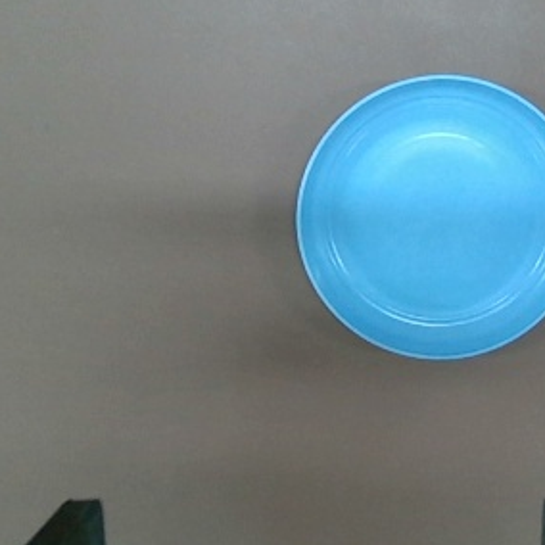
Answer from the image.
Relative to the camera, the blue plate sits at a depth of 0.520 meters.
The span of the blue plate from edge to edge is 0.196 meters.
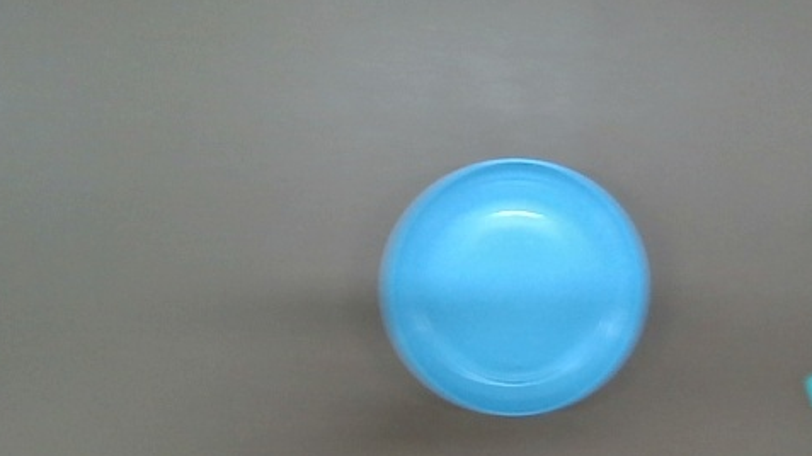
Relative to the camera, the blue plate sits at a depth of 0.514 meters.
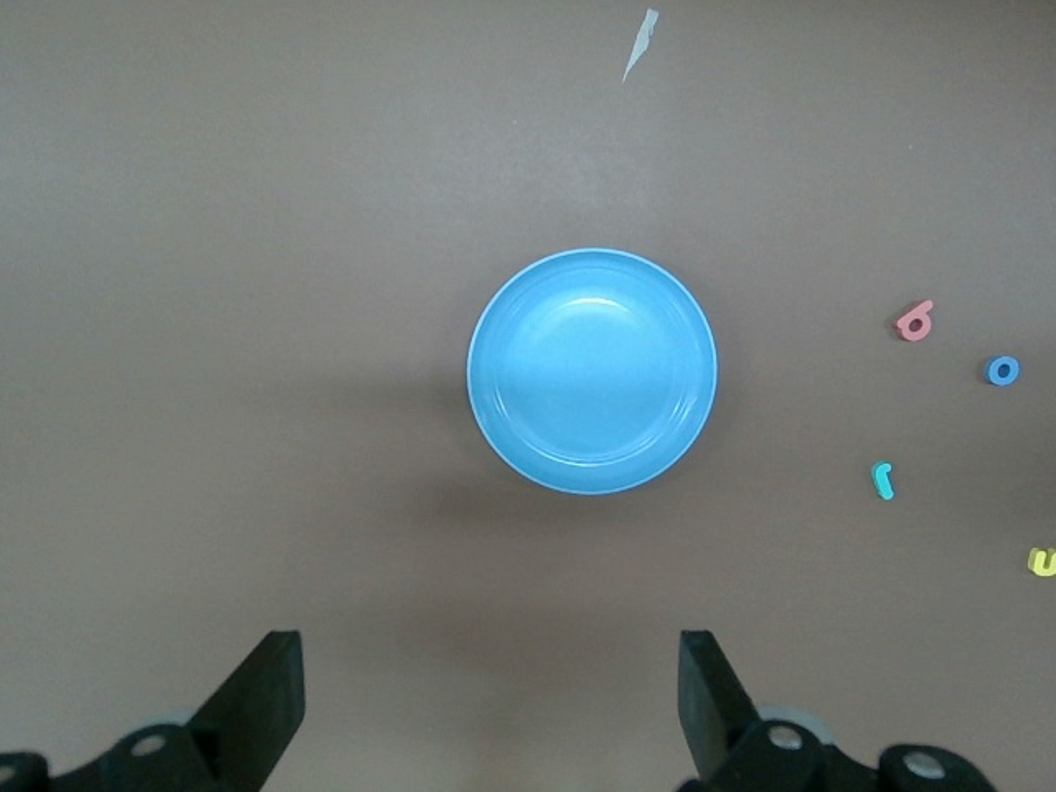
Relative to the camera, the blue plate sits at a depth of 0.522 meters.
